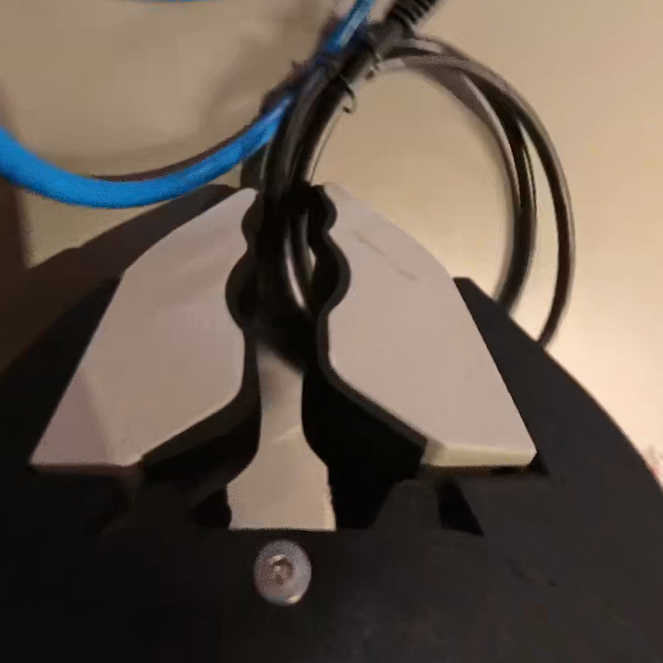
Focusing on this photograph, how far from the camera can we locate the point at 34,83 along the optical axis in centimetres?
10.9

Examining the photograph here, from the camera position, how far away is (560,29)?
0.19m

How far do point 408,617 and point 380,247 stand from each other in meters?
0.07

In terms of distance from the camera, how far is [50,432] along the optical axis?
0.227ft

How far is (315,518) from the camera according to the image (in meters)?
0.17

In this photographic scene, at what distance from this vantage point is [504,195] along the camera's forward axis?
18.9 centimetres

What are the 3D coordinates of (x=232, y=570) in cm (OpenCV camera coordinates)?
(-1.0, 2.3, 5.6)

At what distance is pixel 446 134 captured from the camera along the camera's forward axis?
173mm

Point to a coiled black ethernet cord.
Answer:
(534, 148)

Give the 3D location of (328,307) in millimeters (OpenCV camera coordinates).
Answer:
(-1, -6, 91)

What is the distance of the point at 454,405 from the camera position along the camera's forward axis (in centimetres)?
7.6

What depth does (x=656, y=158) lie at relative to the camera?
23.2cm
